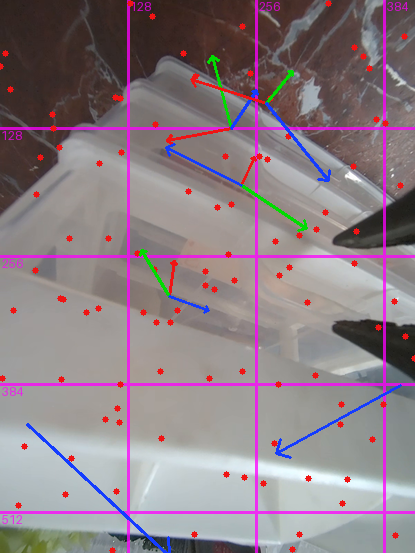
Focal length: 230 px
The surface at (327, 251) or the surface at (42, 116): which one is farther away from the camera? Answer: the surface at (42, 116)
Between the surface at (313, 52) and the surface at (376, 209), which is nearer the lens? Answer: the surface at (313, 52)
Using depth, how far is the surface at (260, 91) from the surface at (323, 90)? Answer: 42 millimetres
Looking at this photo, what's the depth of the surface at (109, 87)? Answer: 194 millimetres
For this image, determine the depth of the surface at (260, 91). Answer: 182 millimetres
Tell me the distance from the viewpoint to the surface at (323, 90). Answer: 177 millimetres
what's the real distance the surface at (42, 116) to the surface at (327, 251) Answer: 255 millimetres
